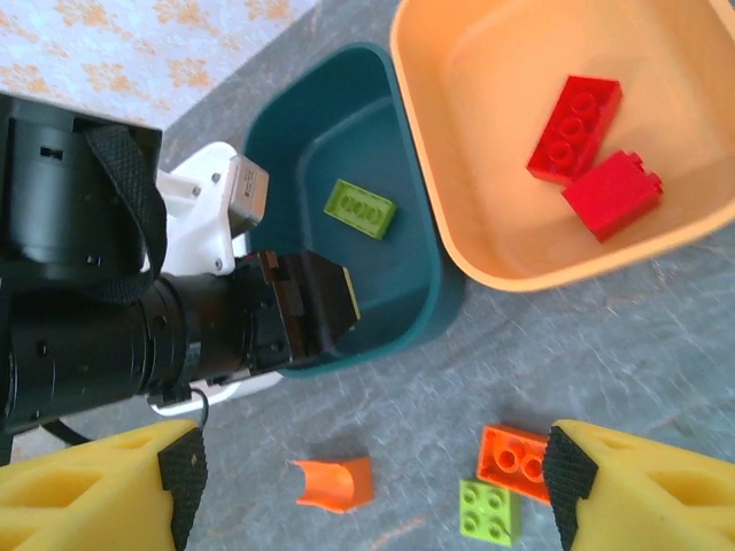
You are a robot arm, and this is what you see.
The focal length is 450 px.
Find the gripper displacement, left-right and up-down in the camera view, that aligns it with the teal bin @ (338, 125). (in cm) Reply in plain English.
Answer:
That's 3.2 cm left and 1.3 cm up.
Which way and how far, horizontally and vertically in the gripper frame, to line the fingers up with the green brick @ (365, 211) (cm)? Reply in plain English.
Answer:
The gripper should go 0.6 cm left and 4.4 cm down.
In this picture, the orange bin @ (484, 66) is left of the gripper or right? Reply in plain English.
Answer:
From what I can see, right.
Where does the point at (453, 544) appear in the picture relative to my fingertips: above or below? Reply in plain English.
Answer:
In the picture, the point at (453, 544) is below the fingertips.
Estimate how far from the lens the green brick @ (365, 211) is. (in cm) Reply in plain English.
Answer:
It's roughly 36.8 cm from the lens.
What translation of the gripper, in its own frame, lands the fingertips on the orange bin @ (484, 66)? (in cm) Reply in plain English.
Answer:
Using the gripper's own axes, the move from the fingertips to the orange bin @ (484, 66) is 8.5 cm right, 6.5 cm up and 30.9 cm forward.
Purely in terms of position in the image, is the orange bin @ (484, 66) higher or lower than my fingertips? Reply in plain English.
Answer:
In the image, the orange bin @ (484, 66) appears higher than the fingertips.
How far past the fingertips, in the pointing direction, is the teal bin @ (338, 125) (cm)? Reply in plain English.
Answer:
It's 36.3 cm.
